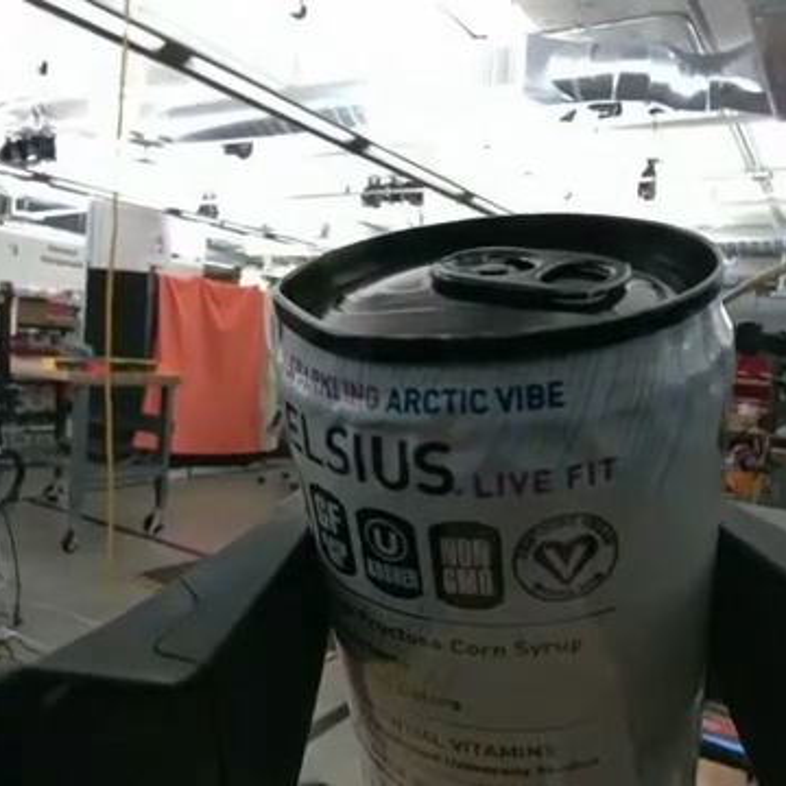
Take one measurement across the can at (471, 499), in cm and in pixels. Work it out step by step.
True span ≈ 4.6 cm
Opposite edges: (306, 499), (717, 499)
Span in pixels = 717 - 306 = 411 px
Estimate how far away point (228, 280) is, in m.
5.203
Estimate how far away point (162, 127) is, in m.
4.567
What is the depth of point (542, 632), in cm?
7.5
